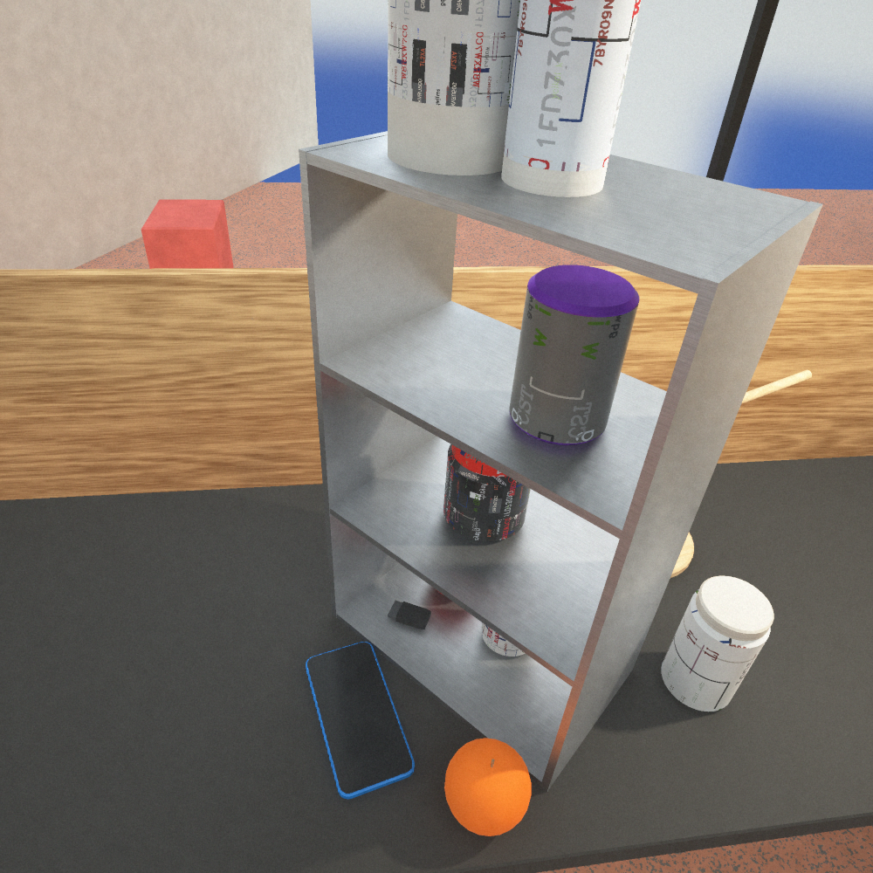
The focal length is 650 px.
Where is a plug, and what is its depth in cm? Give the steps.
Position in the image: (409, 615)
Opposite edges: (391, 608), (428, 620)
Apparent size = √((428 - 391)² + (620 - 608)²) = 39 px
Actual size ≈ 4.6 cm
Depth = focal length × actual size / apparent size = 650 × 4.6 / 39 = 76.7 cm
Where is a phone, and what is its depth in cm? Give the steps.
Position in the image: (358, 720)
Opposite edges: (334, 651), (379, 787)
Apparent size = √((379 - 334)² + (787 - 651)²) = 143 px
Actual size ≈ 15.0 cm
Depth = focal length × actual size / apparent size = 650 × 15.0 / 143 = 68.2 cm
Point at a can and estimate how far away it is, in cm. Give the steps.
Position in the image: (571, 352)
Opposite edges: (560, 444), (587, 266)
Apparent size = √((587 - 560)² + (444 - 266)²) = 180 px
Actual size ≈ 12.5 cm
Depth = focal length × actual size / apparent size = 650 × 12.5 / 180 = 45.1 cm
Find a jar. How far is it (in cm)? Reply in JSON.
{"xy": [717, 642], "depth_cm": 61.6}
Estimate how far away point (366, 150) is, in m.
0.454
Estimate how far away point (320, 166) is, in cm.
44.0
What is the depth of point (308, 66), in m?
4.818
